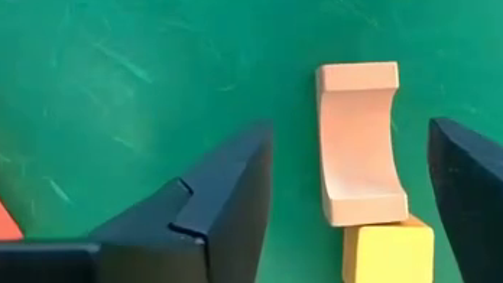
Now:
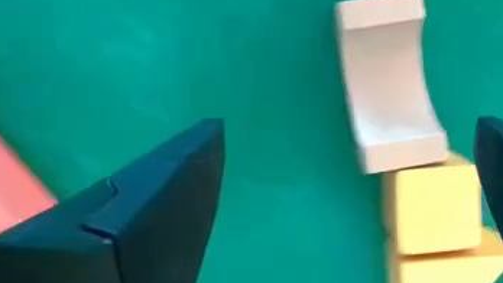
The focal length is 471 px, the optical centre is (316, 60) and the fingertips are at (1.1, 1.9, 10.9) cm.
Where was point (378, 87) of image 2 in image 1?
[349, 149]
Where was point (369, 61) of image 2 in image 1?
[344, 124]
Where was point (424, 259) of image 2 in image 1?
out of view
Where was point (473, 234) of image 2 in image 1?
out of view
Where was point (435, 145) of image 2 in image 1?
[397, 205]
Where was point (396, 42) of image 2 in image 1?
[370, 110]
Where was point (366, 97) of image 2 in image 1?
[338, 156]
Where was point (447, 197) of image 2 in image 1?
[403, 256]
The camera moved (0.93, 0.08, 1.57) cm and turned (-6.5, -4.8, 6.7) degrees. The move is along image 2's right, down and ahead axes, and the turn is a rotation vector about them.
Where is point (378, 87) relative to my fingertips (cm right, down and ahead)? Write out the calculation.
Same point in image 1: (349, 149)
Lens distortion: small
With the camera's turn undone = (349, 149) rotated by (6.5, 4.8, -6.7) degrees = (395, 89)
Shift in x = 395 − 378 = 17 px
Pixels from centre = 395 − 316 = 79 px
Depth = (focal length × move right − pixels from centre × move ahead) / shift = (471 × 0.93 − 79 × 1.57) / 17 = (438.03 − 124.03) / 17 = 314 / 17 = 18.5 cm
Right of the camera = (x − centre x) × depth / focal length = (378 − 316) × 18.5 / 471 = 2.4 cm
Down from the camera = (y − centre y) × depth / focal length = (87 − 60) × 18.5 / 471 = 1.1 cm
From the fingertips = (right, down, depth) − fingertips = (2.4, 1.1, 18.5) − (1.1, 1.9, 10.9) = (1.3, -0.8, 7.6) cm
If I closed now, would that point be between the fingertips? no
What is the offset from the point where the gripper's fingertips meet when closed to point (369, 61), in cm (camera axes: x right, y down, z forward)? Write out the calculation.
Same point in image 1: (344, 124)
Lens distortion: small
With the camera's turn undone = (344, 124) rotated by (6.5, 4.8, -6.7) degrees = (388, 65)
Shift in x = 388 − 369 = 19 px
Pixels from centre = 388 − 316 = 72 px
Depth = (focal length × move right − pixels from centre × move ahead) / shift = (471 × 0.93 − 72 × 1.57) / 19 = (438.03 − 113.04) / 19 = 324.99 / 19 = 17.1 cm
Right of the camera = (x − centre x) × depth / focal length = (369 − 316) × 17.1 / 471 = 1.9 cm
Down from the camera = (y − centre y) × depth / focal length = (61 − 60) × 17.1 / 471 = 0.0 cm
From the fingertips = (right, down, depth) − fingertips = (1.9, 0.0, 17.1) − (1.1, 1.9, 10.9) = (0.8, -1.9, 6.2) cm
If I closed now, would that point be between the fingertips? no
